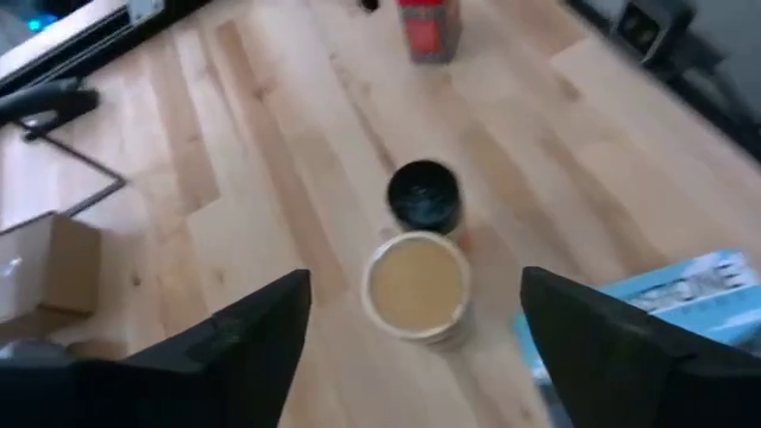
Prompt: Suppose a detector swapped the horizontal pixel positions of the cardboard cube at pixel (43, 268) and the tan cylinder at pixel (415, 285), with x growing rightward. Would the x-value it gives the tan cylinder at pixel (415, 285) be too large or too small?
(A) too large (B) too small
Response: B

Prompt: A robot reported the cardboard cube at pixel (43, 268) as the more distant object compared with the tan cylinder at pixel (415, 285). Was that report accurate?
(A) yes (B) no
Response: A

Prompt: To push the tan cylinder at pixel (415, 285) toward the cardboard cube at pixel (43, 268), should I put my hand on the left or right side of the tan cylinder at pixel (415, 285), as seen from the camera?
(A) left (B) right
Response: B

